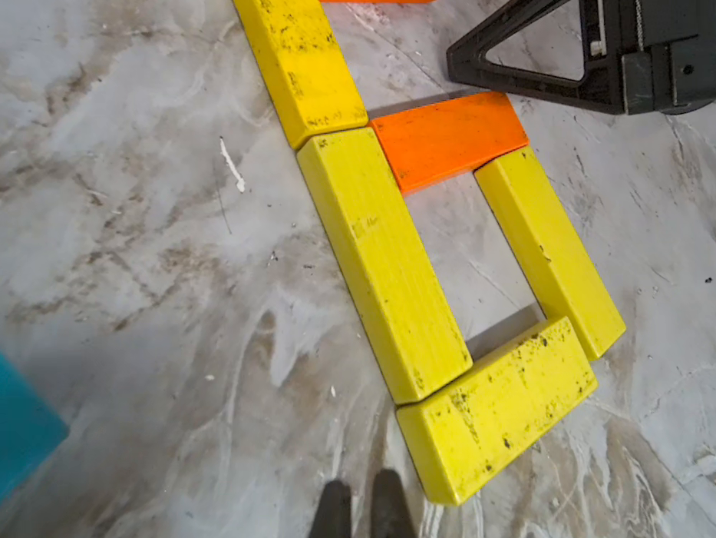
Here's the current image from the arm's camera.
Distance of point column 248, row 278 from the lens in cm? Just the number.
16.3
Tell me the distance from the viewpoint to point column 47, row 270. (Unit: cm) Just the number.
13.3
What is the distance between the camera and point column 308, row 517 in cm? Just the number.
15.5
Estimate depth: point column 151, row 472. (Unit: cm) Just the number.
13.6
How far do you reckon point column 712, row 46 is from point column 308, row 517 in cm? Just the number.
18.2
camera to point column 367, row 410 distance pls
(Unit: cm) Just the number.
17.5
What's the depth to point column 712, row 46 in cm? Just the number.
16.1
